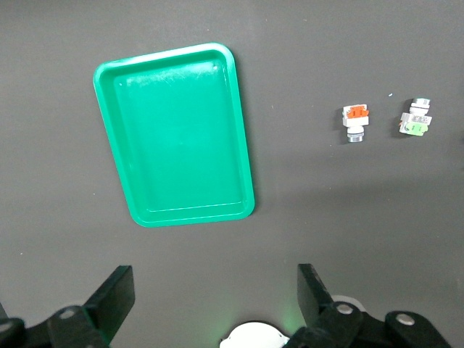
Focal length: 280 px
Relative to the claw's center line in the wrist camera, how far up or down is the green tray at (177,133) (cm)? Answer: 11.3 cm up.
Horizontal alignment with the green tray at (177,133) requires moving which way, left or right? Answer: Left.
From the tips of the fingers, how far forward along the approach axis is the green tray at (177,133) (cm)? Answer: 39.9 cm.
